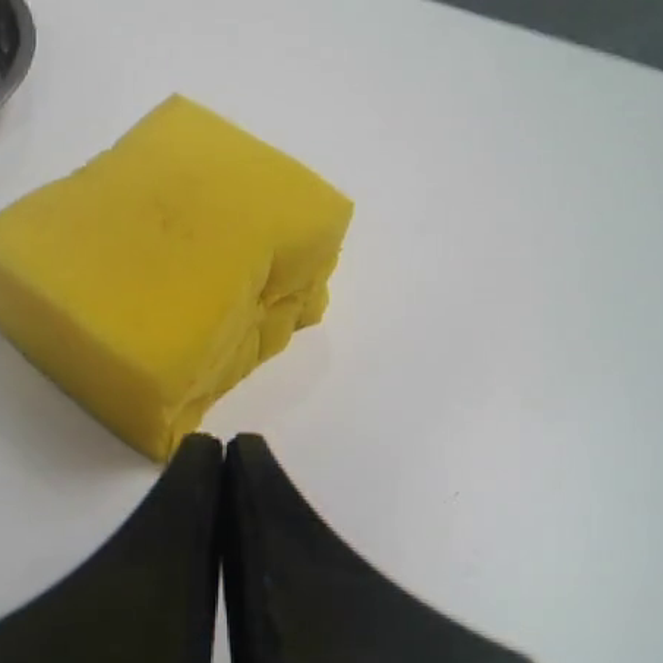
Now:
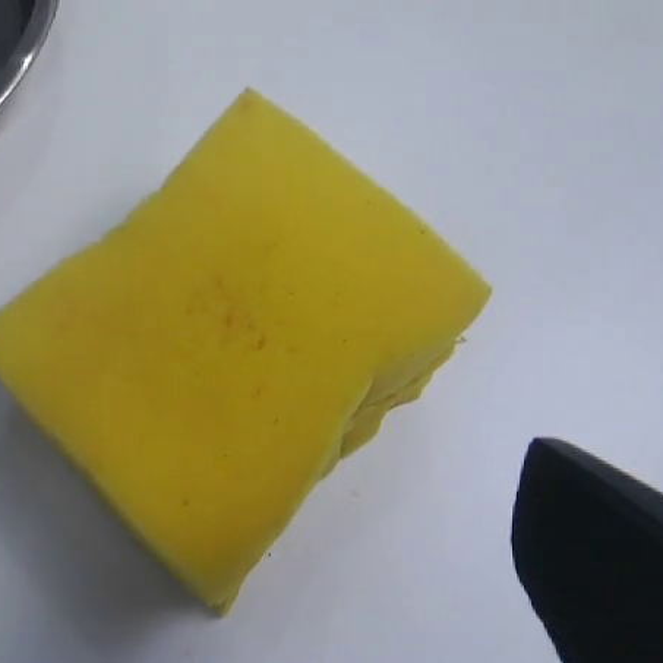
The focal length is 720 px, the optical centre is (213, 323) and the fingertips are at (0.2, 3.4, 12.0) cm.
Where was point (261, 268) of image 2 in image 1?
[188, 192]
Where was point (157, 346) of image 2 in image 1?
[112, 236]
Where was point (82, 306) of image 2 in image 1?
[57, 212]
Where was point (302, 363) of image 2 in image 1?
[220, 244]
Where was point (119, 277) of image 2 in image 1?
[83, 196]
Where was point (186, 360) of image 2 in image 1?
[134, 244]
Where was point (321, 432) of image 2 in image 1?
[235, 280]
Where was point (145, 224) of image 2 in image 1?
[102, 167]
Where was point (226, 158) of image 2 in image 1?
[160, 130]
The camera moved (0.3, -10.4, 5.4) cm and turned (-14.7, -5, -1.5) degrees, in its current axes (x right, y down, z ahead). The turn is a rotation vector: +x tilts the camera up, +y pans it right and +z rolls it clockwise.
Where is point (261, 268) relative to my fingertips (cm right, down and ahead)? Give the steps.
Match in image 1: (188, 192)
Lens distortion: small
Without the rotation = (188, 192) rotated by (14.7, 5, 1.5) degrees = (258, -13)
Parallax in y = -13 - 268 = -281 px
Pixels from centre = -13 - 323 = -336 px
Depth = (focal length × move down - pixels from centre × move ahead) / parallax = (720 × (-10.4) - (-336) × 5.4) / (-281) = (-7488 - (-1814.4)) / (-281) = -5673.6 / (-281) = 20.2 cm
Right of the camera = (x - centre x) × depth / focal length = (261 - 213) × 20.2 / 720 = 1.3 cm
Down from the camera = (y - centre y) × depth / focal length = (268 - 323) × 20.2 / 720 = -1.5 cm
Offset = (right, down, depth) - fingertips = (1.3, -1.5, 20.2) - (0.2, 3.4, 12.0) = (1.1, -4.9, 8.2) cm
Between the fingers? no
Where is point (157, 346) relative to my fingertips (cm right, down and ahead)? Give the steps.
Match in image 1: (112, 236)
Lens distortion: small
Without the rotation = (112, 236) rotated by (14.7, 5, 1.5) degrees = (176, 38)
Parallax in y = 38 - 346 = -308 px
Pixels from centre = 38 - 323 = -285 px
Depth = (focal length × move down - pixels from centre × move ahead) / parallax = (720 × (-10.4) - (-285) × 5.4) / (-308) = (-7488 - (-1539)) / (-308) = -5949 / (-308) = 19.3 cm
Right of the camera = (x - centre x) × depth / focal length = (157 - 213) × 19.3 / 720 = -1.5 cm
Down from the camera = (y - centre y) × depth / focal length = (346 - 323) × 19.3 / 720 = 0.6 cm
Offset = (right, down, depth) - fingertips = (-1.5, 0.6, 19.3) - (0.2, 3.4, 12.0) = (-1.7, -2.8, 7.3) cm
Between the fingers? no
